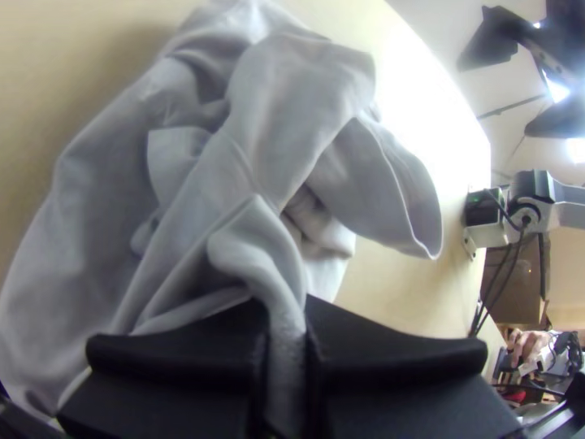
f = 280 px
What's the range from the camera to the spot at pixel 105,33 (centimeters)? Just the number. 13.1
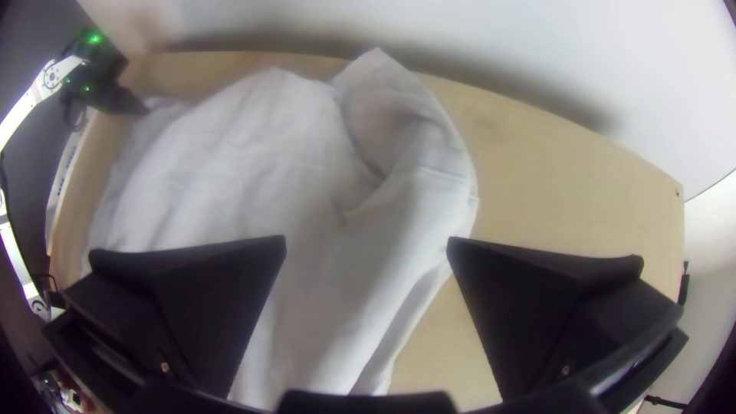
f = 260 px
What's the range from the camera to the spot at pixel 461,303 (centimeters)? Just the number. 16.8
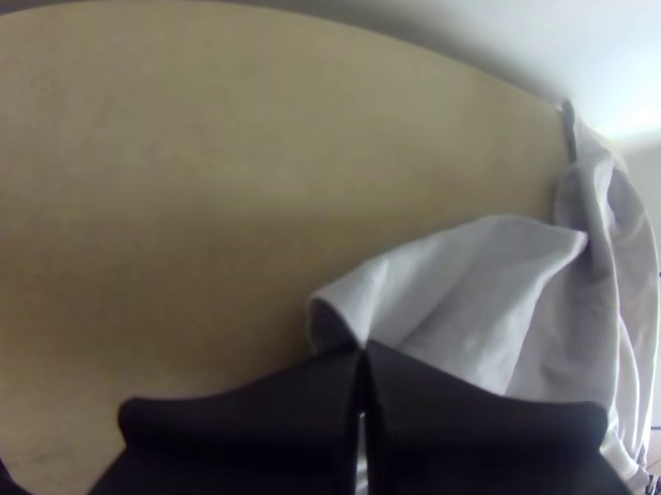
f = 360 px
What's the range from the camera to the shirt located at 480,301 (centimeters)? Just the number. 13.8
